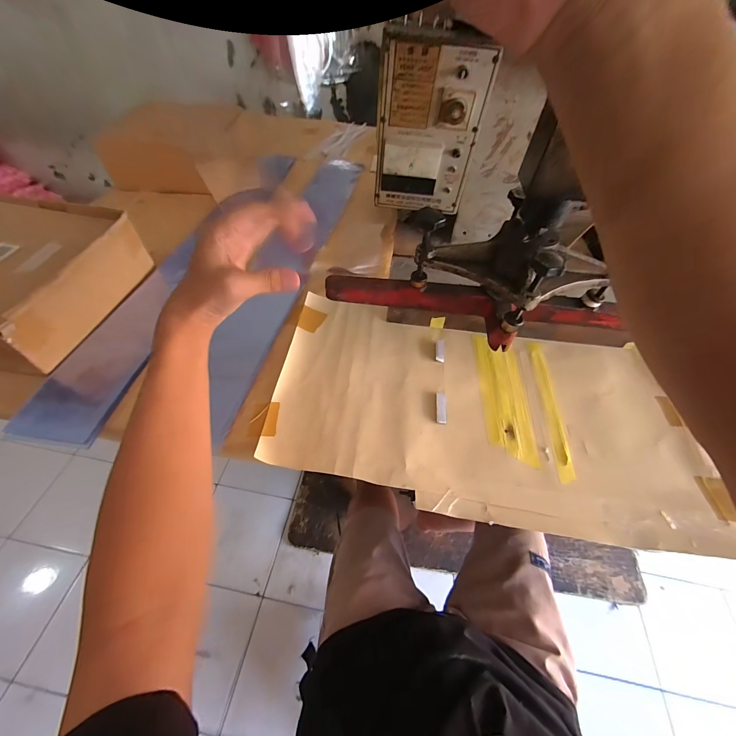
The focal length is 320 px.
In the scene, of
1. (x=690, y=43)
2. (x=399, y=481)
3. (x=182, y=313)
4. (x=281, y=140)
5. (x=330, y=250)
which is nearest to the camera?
(x=690, y=43)

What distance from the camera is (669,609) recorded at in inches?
42.06

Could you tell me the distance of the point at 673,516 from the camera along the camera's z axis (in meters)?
0.350

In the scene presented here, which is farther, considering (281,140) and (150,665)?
(281,140)

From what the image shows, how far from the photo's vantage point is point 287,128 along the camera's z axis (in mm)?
1020

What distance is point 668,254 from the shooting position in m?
0.154

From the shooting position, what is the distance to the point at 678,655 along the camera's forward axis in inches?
39.57

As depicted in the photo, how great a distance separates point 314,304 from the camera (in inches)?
20.90

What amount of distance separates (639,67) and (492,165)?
0.497m

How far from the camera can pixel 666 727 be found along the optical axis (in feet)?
3.135

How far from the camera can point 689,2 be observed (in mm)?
115

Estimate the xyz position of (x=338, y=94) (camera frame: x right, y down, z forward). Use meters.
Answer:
(-0.149, -1.380, 1.593)

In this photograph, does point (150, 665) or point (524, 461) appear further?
point (524, 461)

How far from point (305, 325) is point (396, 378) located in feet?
0.566

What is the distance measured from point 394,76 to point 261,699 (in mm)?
1500

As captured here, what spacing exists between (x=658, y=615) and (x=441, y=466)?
136.3cm

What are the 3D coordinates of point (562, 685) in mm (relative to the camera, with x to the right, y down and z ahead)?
(256, 418, 416)

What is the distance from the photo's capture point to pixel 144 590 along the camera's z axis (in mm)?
212

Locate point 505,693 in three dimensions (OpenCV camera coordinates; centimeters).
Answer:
(16.0, 38.1, 36.9)

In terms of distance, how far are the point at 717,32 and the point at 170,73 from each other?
2.394 metres

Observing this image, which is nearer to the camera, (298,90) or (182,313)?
(182,313)

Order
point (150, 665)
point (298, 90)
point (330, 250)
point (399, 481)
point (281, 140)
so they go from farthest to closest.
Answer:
point (298, 90) > point (281, 140) > point (330, 250) > point (399, 481) > point (150, 665)

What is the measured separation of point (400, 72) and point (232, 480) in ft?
4.365
